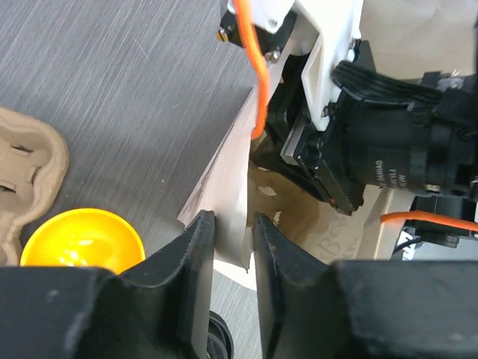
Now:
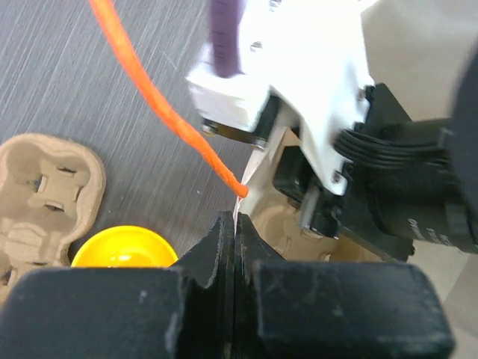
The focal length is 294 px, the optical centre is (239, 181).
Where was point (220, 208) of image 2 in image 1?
[184, 198]
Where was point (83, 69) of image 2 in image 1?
[47, 45]
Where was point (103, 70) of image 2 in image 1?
[69, 49]
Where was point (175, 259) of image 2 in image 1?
[140, 244]
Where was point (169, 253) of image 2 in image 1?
[132, 238]
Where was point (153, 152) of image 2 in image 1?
[118, 138]
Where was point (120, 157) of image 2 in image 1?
[83, 140]
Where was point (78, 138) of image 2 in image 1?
[37, 117]
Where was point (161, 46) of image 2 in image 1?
[133, 33]
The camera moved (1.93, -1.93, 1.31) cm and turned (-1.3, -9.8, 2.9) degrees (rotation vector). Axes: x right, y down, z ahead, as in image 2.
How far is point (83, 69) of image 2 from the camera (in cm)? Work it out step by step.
Match in image 1: (47, 45)
Lens distortion: small
Corrected for the turn = (47, 45) rotated by (1.3, 9.8, -2.9) degrees = (105, 57)
Shift in x = 105 - 83 = 22 px
Pixels from centre = 105 - 239 = -134 px
Depth = (focal length × move right - pixels from centre × move ahead) / shift = (294 × 1.93 - (-134) × 1.31) / 22 = (567.42 - (-175.54)) / 22 = 742.96 / 22 = 33.8 cm
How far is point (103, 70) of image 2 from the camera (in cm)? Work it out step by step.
Match in image 1: (69, 49)
Lens distortion: small
Corrected for the turn = (69, 49) rotated by (1.3, 9.8, -2.9) degrees = (123, 59)
Shift in x = 123 - 103 = 20 px
Pixels from centre = 123 - 239 = -116 px
Depth = (focal length × move right - pixels from centre × move ahead) / shift = (294 × 1.93 - (-116) × 1.31) / 20 = (567.42 - (-151.96)) / 20 = 719.38 / 20 = 36.0 cm
